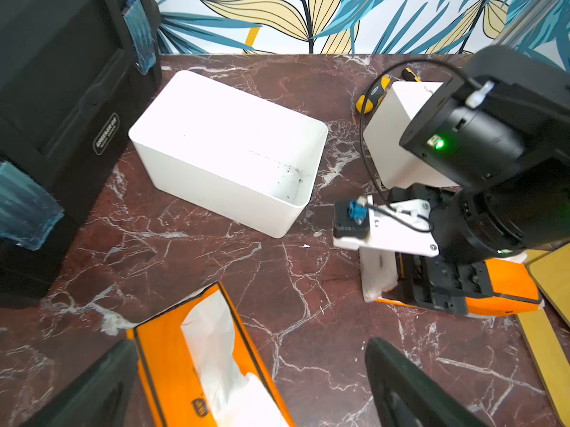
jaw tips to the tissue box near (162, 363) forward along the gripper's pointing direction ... 0.057 m
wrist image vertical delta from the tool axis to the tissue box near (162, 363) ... down: 0.099 m
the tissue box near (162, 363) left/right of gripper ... left
